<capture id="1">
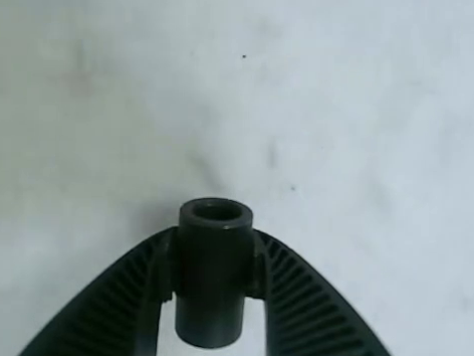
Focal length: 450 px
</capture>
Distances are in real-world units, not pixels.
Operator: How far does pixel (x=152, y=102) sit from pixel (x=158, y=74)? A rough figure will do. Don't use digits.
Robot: Eight millimetres
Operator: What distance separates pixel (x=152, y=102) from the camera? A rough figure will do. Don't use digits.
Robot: One hundred forty millimetres
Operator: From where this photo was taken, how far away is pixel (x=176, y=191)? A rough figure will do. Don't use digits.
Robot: One hundred forty-seven millimetres
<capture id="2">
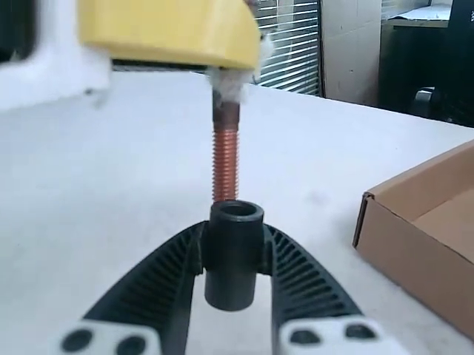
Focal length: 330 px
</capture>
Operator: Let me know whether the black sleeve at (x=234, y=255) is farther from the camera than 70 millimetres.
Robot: Yes
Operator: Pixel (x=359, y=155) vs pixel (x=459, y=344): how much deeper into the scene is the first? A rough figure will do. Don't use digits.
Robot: One hundred fifty-five millimetres
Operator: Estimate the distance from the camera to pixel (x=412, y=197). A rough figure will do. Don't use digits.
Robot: Two hundred twelve millimetres
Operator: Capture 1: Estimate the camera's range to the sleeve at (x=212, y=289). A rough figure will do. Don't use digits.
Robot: One hundred twenty-two millimetres
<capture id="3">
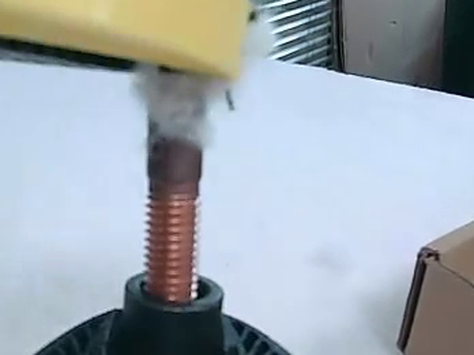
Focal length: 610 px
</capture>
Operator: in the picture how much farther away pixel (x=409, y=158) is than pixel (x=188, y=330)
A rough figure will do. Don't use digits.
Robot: Two hundred twenty-six millimetres
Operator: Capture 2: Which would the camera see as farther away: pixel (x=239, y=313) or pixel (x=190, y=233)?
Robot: Pixel (x=239, y=313)
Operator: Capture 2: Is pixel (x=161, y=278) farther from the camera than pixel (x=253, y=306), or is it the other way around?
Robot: Pixel (x=253, y=306)
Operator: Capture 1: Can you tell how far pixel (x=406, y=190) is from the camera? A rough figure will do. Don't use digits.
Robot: One hundred fifty-one millimetres
